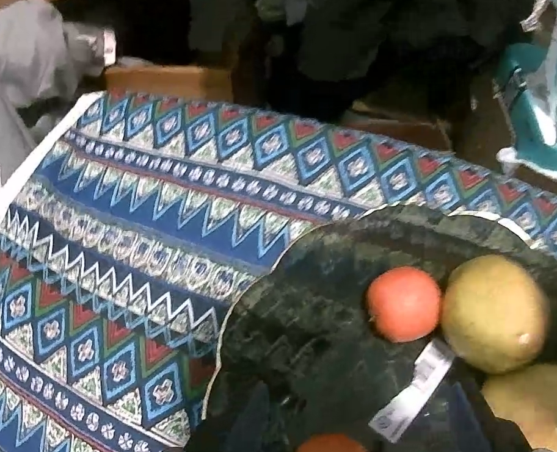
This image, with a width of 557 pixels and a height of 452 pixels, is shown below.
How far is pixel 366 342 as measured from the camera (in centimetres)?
22.4

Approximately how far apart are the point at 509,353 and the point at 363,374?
0.299 ft

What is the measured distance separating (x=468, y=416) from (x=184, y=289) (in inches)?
8.37

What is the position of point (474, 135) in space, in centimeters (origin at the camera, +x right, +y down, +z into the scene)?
(30.0, -15.5, 52.4)

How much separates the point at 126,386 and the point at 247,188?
0.170 meters

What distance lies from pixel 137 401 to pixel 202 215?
5.67 inches

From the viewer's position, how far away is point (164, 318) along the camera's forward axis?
246mm

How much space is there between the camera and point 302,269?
23.7 cm

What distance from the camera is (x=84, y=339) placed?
0.779 feet

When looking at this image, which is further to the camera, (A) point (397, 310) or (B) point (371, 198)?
(B) point (371, 198)

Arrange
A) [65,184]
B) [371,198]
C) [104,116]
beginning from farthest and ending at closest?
[104,116]
[65,184]
[371,198]

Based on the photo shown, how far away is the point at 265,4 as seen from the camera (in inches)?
17.58

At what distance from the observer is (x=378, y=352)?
0.719 feet

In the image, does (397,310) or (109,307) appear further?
(109,307)

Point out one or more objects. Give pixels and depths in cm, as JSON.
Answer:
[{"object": "table", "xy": [126, 266], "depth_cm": 26.9}]

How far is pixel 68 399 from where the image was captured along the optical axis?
0.691ft

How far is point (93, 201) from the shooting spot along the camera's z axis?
30.3 centimetres

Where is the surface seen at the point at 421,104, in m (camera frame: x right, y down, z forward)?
(0.274, -0.255, 0.694)
